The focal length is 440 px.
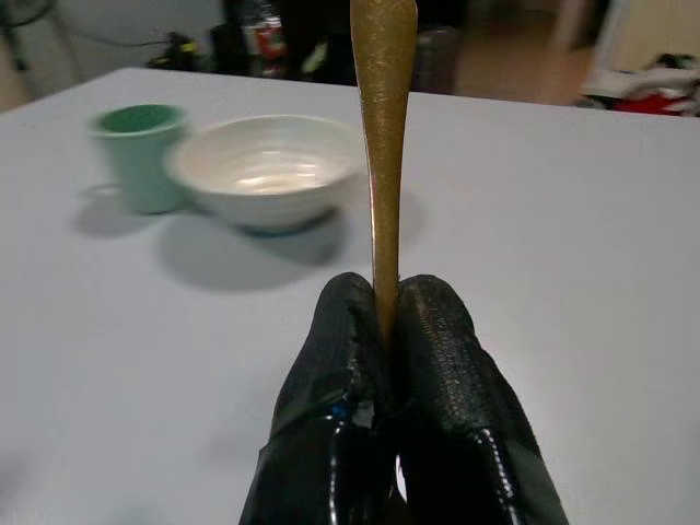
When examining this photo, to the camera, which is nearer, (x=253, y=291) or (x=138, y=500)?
(x=138, y=500)

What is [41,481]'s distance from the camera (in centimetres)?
20.3

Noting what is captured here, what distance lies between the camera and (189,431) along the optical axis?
218 mm

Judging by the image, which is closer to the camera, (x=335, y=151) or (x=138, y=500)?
(x=138, y=500)

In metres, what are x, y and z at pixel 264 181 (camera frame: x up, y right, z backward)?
(0.068, -0.074, -0.394)

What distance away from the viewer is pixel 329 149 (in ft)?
1.25

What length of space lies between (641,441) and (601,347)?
0.06 metres

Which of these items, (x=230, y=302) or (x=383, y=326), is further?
(x=230, y=302)

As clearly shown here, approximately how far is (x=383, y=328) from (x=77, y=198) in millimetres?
419

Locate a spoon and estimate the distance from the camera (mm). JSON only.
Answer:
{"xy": [382, 131], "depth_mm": 97}

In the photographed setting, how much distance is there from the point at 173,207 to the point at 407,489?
1.208ft

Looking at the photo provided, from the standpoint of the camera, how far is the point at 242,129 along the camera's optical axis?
1.301ft

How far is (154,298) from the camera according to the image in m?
0.30

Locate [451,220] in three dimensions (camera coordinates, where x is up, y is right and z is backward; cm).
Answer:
(3.2, 8.5, -37.0)

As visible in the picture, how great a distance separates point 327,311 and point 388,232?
25 millimetres

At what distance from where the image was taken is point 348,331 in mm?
69

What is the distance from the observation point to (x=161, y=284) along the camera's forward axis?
1.016ft

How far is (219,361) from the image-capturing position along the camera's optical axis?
253mm
